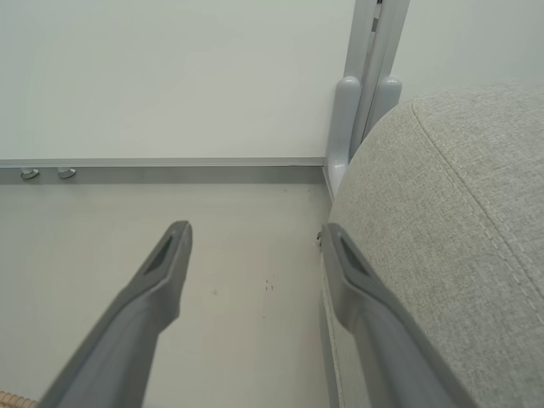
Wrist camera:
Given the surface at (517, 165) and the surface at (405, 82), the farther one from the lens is the surface at (405, 82).
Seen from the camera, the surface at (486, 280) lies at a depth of 5.9 in.
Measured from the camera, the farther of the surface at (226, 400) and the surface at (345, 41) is the surface at (345, 41).
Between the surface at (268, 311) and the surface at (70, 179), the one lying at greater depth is the surface at (70, 179).
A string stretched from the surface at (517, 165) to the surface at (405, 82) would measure 15.8 in.
